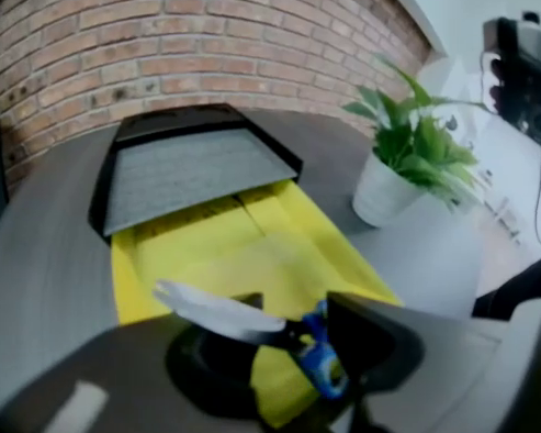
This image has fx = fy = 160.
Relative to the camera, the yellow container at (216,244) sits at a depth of 0.171 m.
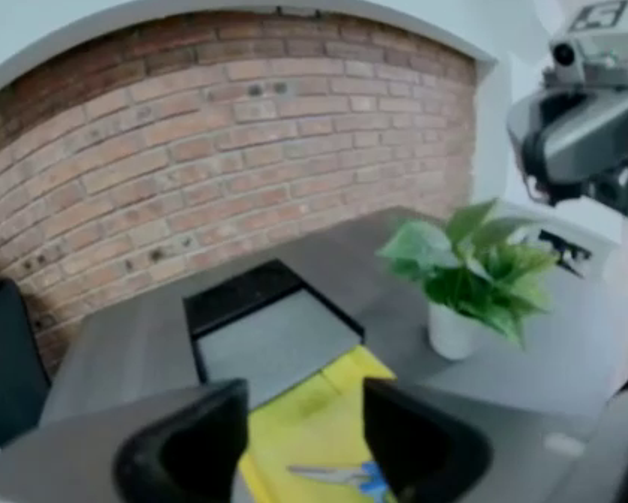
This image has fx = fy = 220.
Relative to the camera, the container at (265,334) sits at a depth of 0.294 m.
